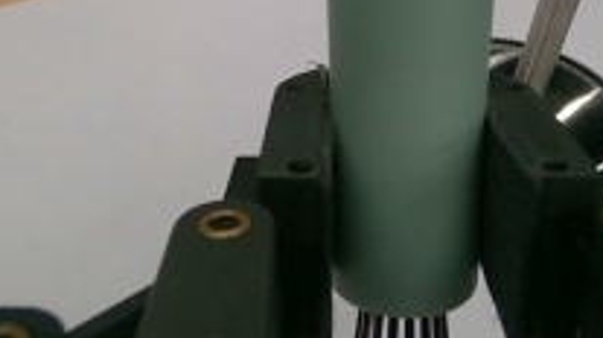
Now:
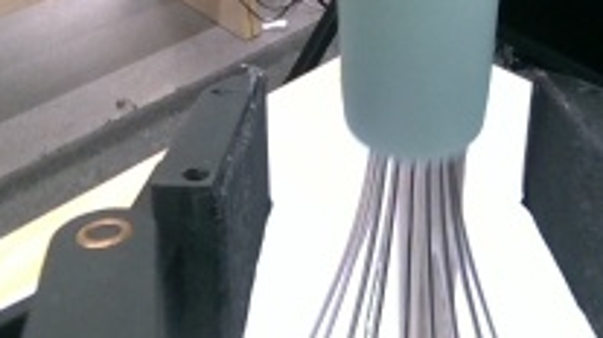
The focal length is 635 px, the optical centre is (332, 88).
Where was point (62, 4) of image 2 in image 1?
out of view
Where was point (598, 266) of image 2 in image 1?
on the gripper
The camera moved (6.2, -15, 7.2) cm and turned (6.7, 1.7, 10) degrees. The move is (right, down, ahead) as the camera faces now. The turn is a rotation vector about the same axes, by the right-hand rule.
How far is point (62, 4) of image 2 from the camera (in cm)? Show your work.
Match in image 1: out of view, so can't triangulate
Depth by eye ≈ 209.0 cm
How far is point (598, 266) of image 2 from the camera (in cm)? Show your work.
Match in image 1: it moves with the camera, so can't triangulate
Depth by eye ≈ 8.5 cm
